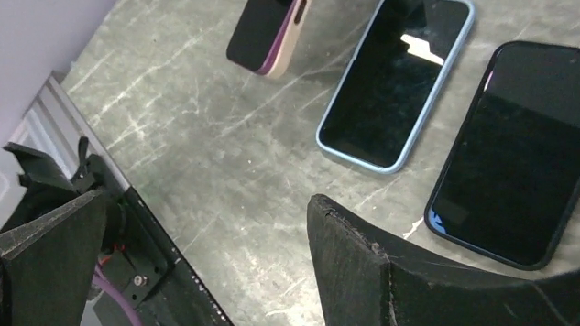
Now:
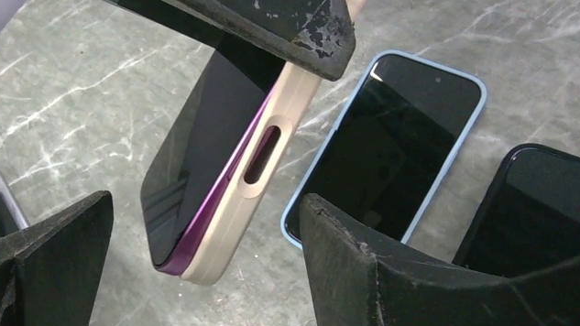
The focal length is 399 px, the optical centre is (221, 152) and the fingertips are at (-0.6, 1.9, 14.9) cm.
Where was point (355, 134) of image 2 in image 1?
[369, 60]
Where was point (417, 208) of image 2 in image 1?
[422, 107]
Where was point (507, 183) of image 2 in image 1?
[494, 75]
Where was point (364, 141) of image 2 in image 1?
[376, 64]
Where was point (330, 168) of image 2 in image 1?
[351, 89]
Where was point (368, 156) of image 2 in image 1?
[381, 74]
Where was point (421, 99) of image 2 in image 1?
[422, 25]
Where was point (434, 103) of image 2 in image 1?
[432, 25]
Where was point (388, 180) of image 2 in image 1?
[397, 89]
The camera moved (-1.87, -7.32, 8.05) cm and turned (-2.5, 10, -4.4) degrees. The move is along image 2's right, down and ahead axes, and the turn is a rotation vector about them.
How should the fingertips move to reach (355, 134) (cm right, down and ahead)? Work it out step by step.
Same point in image 1: (369, 60)
Lens distortion: small
Corrected for the turn = (369, 60) rotated by (2.5, -10, 4.4) degrees = (302, 55)
Shift in y = 55 − 134 = -79 px
Pixels from centre = 55 − 152 = -97 px
Depth = (focal length × move down − pixels from centre × move ahead) ÷ shift = (399 × (-7.32) − (-97) × 8.05) ÷ (-79) = (-2920.68 − (-780.85)) ÷ (-79) = -2139.83 ÷ (-79) = 27.1 cm
Right of the camera = (x − centre x) × depth ÷ focal length = (355 − 221) × 27.1 ÷ 399 = 9.1 cm
Down from the camera = (y − centre y) × depth ÷ focal length = (134 − 152) × 27.1 ÷ 399 = -1.2 cm
Offset = (right, down, depth) − fingertips = (9.1, -1.2, 27.1) − (-0.6, 1.9, 14.9) = (9.7, -3.1, 12.2) cm
Between the fingers? no
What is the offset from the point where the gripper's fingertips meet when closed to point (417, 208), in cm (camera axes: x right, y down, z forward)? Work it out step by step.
Same point in image 1: (422, 107)
Lens distortion: small
Corrected for the turn = (422, 107) rotated by (2.5, -10, 4.4) degrees = (345, 105)
Shift in y = 105 − 208 = -103 px
Pixels from centre = 105 − 152 = -47 px
Depth = (focal length × move down − pixels from centre × move ahead) ÷ shift = (399 × (-7.32) − (-47) × 8.05) ÷ (-103) = (-2920.68 − (-378.35)) ÷ (-103) = -2542.33 ÷ (-103) = 24.7 cm
Right of the camera = (x − centre x) × depth ÷ focal length = (417 − 221) × 24.7 ÷ 399 = 12.1 cm
Down from the camera = (y − centre y) × depth ÷ focal length = (208 − 152) × 24.7 ÷ 399 = 3.5 cm
Offset = (right, down, depth) − fingertips = (12.1, 3.5, 24.7) − (-0.6, 1.9, 14.9) = (12.7, 1.6, 9.8) cm
Between the fingers? no
